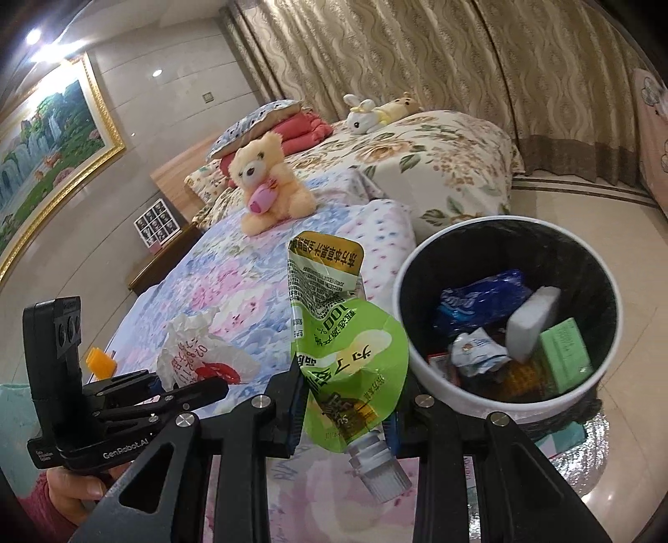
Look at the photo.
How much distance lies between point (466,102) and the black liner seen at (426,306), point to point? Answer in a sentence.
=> My estimate is 1.580 m.
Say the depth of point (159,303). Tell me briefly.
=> 0.543 m, roughly.
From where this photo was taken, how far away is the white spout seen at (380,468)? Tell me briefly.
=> 0.077 m or so.
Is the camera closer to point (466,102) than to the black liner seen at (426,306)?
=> no
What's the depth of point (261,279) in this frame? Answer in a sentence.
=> Its depth is about 0.393 m.
